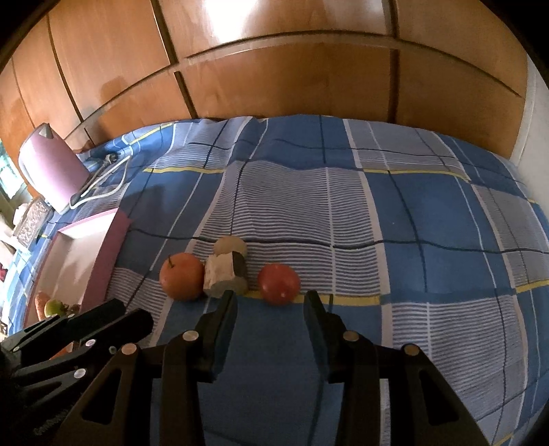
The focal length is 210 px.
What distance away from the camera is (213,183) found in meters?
0.252

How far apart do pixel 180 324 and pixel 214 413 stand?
0.247 feet

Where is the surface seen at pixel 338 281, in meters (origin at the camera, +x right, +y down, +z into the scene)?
(0.050, 0.031, 0.148)

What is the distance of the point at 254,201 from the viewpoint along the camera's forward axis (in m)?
0.204

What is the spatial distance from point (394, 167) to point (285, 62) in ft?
0.812

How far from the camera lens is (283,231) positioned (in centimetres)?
18.3

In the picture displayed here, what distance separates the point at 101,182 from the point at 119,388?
1.629ft

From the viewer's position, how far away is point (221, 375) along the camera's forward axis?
0.390ft

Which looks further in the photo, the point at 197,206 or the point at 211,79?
the point at 211,79

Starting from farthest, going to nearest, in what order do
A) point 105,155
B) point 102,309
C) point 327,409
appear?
point 105,155, point 102,309, point 327,409

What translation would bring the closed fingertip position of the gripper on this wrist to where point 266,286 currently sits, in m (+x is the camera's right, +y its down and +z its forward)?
(-0.004, -0.005, 0.010)

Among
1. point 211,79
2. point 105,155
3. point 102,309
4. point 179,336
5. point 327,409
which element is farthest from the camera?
point 105,155

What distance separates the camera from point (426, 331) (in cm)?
10.8

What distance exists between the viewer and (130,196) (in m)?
0.262

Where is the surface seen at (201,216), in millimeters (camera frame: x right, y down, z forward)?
(-74, -25, 219)

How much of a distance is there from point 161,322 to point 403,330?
0.605 ft

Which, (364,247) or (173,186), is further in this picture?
(173,186)

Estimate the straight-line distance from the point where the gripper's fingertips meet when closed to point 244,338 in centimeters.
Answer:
3.8

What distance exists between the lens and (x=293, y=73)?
0.901 ft

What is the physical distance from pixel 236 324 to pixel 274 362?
1.53 inches

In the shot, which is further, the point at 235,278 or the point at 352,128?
the point at 352,128

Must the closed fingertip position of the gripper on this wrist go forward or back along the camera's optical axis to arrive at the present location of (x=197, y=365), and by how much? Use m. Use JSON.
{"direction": "back", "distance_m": 0.066}

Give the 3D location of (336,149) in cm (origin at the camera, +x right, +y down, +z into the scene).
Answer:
(8.8, -11.9, 25.1)

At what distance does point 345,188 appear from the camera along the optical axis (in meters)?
0.204

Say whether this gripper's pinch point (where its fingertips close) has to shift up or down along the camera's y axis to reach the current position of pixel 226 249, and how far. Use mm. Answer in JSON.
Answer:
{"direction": "up", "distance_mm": 29}

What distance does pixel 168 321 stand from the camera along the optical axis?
15.0 cm

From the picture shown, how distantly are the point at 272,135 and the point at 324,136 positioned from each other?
77mm
